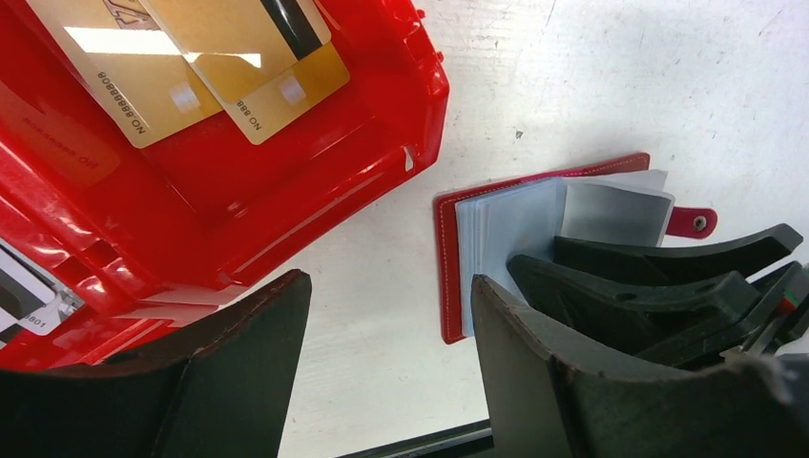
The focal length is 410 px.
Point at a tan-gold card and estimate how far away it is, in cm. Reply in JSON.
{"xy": [144, 85], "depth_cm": 16.0}
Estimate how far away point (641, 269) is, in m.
0.23
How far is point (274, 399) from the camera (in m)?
0.11
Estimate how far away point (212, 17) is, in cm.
15.9
